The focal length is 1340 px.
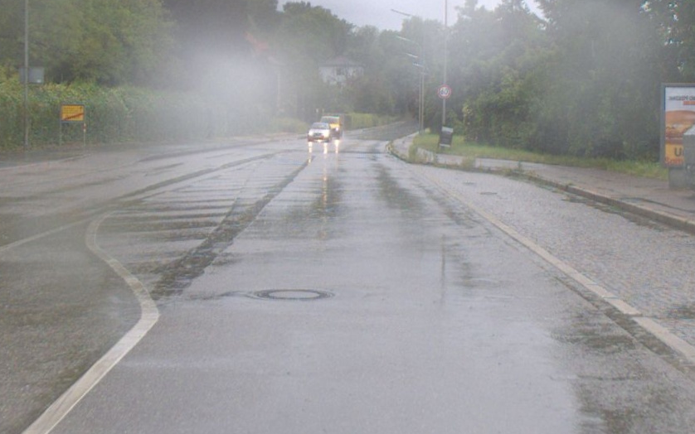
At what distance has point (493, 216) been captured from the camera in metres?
22.3

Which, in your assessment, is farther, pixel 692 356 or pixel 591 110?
pixel 591 110

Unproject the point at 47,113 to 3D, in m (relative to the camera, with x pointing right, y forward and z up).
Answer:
(-11.73, 52.50, 3.86)

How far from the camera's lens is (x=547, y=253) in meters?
16.4

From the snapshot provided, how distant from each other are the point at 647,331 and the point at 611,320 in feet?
2.03

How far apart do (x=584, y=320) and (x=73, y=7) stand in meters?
56.6

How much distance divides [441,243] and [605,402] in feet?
180

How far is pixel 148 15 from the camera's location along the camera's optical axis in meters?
76.7

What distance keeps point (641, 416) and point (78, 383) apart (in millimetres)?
3254

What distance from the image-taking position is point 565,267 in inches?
582

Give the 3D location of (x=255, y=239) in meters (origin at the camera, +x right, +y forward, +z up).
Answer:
(-1.16, 16.95, -0.27)

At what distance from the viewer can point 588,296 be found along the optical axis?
12.3 metres

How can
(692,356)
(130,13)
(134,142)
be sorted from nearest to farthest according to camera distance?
1. (692,356)
2. (134,142)
3. (130,13)

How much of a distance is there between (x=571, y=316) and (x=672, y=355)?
192cm

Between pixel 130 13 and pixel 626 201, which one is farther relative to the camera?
pixel 130 13

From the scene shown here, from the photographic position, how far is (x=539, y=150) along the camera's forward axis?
50.4m

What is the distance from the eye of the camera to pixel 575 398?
7516 millimetres

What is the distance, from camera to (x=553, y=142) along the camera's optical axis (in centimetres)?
5876

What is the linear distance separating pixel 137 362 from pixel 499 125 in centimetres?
5958

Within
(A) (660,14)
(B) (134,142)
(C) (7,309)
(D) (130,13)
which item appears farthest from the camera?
(D) (130,13)

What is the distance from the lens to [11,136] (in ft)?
157

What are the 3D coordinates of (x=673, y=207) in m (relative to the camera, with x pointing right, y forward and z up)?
(5.95, 24.38, 0.17)
